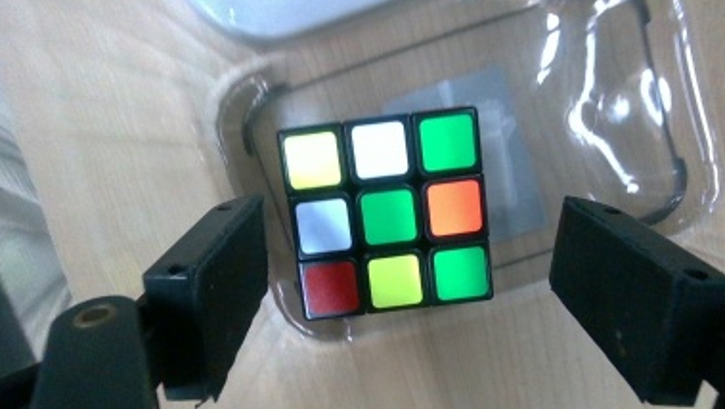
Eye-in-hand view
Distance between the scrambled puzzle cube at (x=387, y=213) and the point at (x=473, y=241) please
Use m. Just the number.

0.025

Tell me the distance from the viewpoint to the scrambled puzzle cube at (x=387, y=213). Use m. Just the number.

0.115

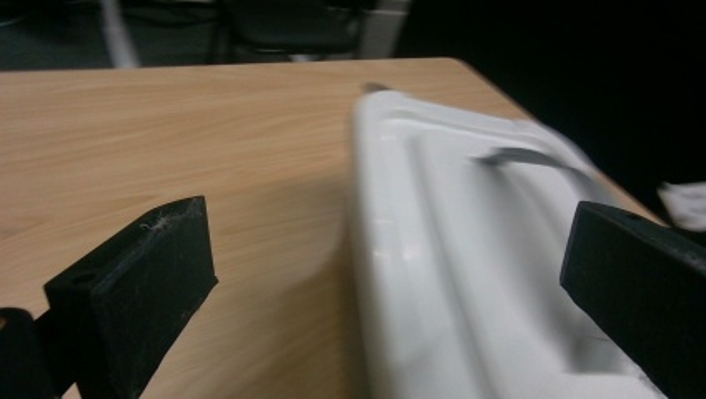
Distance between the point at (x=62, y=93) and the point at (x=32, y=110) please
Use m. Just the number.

0.033

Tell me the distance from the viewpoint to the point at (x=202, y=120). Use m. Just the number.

0.372

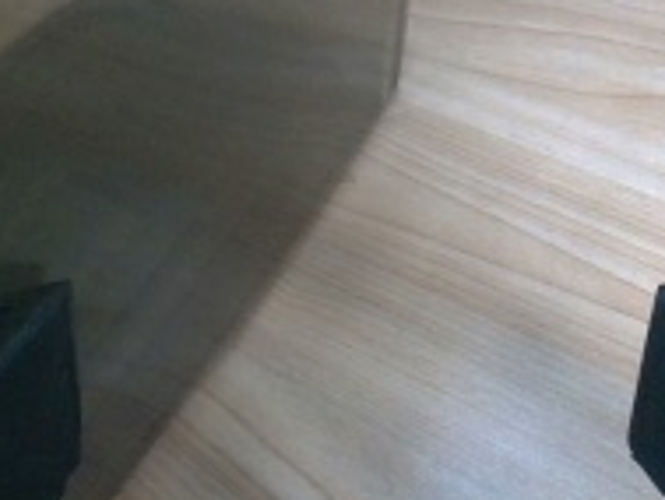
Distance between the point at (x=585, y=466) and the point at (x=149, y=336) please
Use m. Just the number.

0.092

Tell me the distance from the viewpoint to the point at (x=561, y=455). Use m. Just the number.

0.141

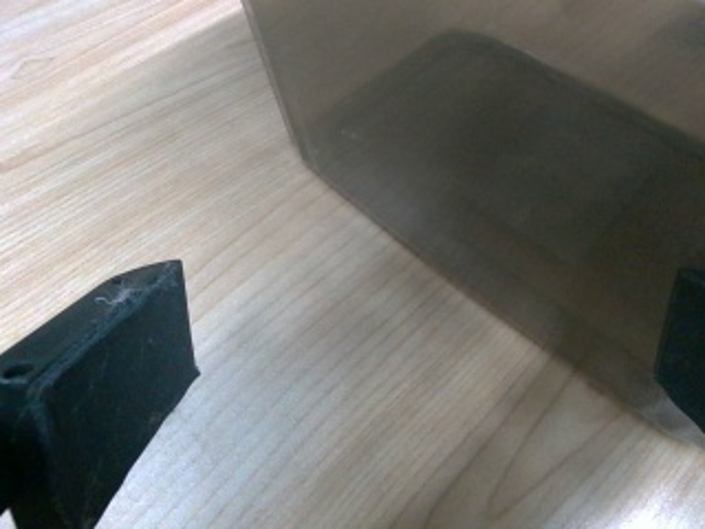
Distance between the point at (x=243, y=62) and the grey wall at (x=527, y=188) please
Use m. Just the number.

0.184

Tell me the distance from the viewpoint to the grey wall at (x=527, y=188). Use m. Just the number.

0.100

